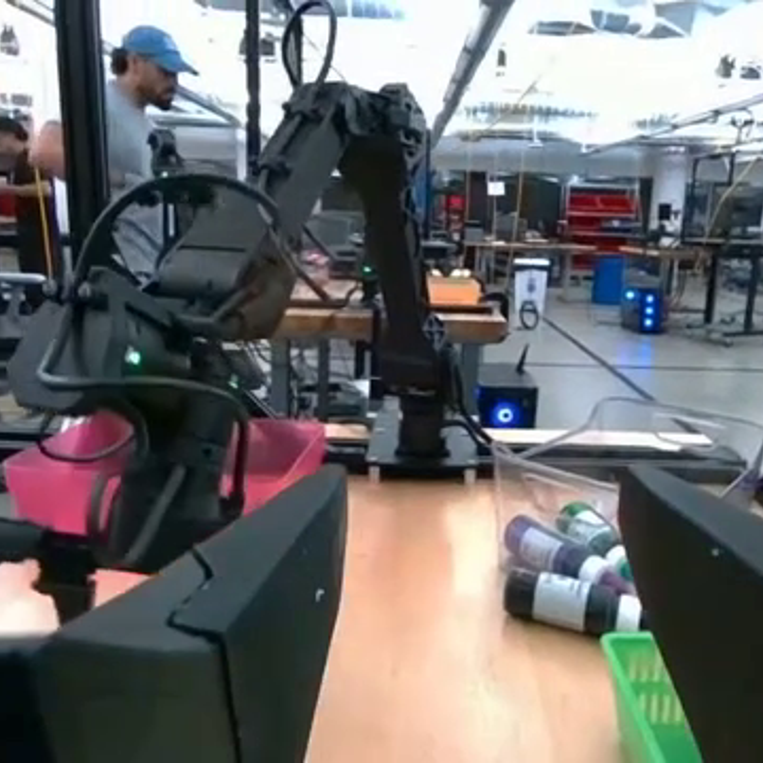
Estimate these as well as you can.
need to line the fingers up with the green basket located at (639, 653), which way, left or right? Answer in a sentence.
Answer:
The lateral correction needed for the green basket is to the right.
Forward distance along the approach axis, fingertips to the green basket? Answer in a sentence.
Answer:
To be level with the green basket, the gripper must still advance 21.5 centimetres.
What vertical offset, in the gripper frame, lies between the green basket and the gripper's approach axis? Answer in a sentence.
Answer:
Viewed through the wrist-mounted camera, the green basket is displaced vertically from the gripper's boresight by 23.1 centimetres down.
